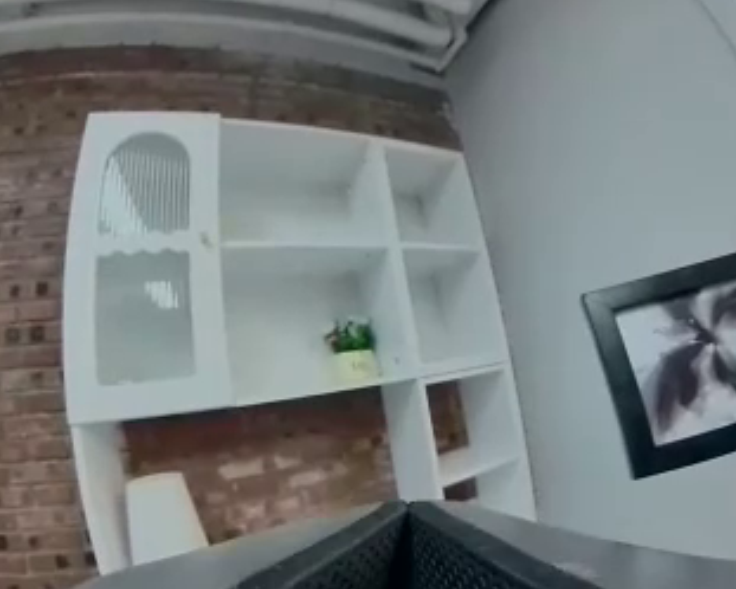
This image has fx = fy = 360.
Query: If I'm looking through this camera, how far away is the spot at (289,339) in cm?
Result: 96.3 cm
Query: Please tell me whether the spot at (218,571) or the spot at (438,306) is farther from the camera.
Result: the spot at (438,306)
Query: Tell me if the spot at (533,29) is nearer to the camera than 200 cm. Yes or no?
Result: yes
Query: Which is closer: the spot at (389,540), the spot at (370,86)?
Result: the spot at (389,540)
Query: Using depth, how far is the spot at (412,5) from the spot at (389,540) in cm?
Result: 174.2 cm
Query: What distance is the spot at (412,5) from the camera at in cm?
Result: 127.2 cm
